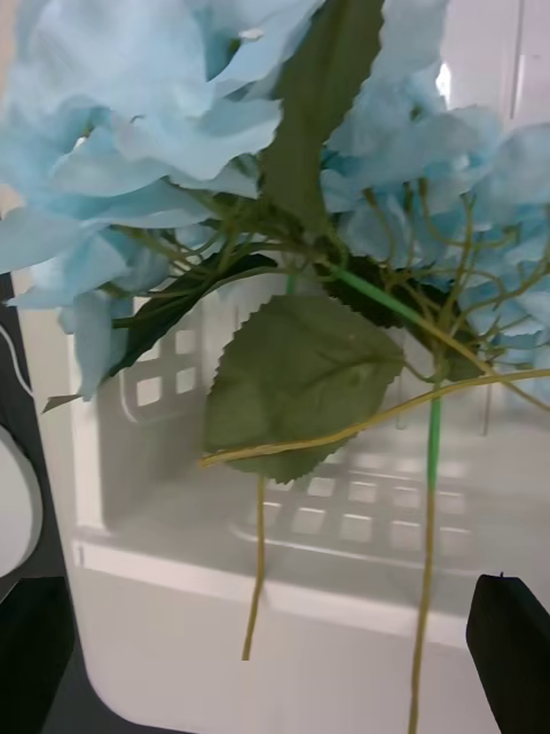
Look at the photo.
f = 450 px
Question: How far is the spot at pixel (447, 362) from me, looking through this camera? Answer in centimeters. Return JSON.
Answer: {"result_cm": 22.1}

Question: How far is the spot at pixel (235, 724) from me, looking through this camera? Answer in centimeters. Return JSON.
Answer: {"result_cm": 35.7}

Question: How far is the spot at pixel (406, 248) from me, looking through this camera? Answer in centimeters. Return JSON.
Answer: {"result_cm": 20.5}

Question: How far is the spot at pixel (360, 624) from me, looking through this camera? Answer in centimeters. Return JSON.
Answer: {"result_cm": 18.7}

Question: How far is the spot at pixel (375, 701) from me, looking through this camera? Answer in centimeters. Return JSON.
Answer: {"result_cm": 32.1}

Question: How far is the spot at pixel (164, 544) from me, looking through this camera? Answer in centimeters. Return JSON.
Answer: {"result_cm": 22.5}

